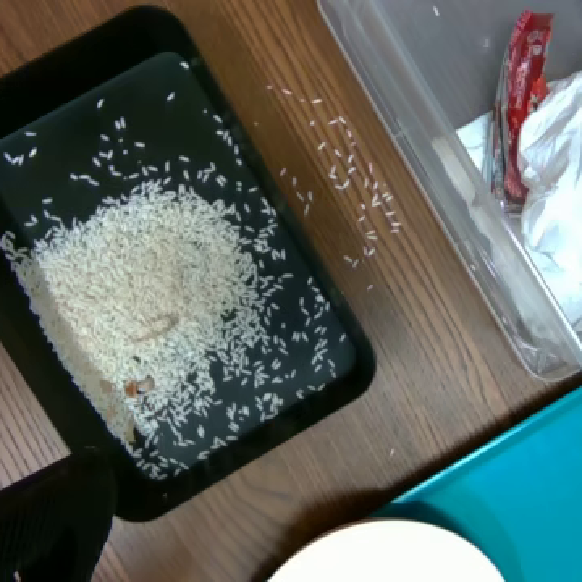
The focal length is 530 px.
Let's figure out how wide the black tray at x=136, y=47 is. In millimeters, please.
My estimate is 193 mm.
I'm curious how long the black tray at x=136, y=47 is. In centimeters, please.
Roughly 27.6 cm.
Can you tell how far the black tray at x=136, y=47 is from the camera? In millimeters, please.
Its depth is about 332 mm.
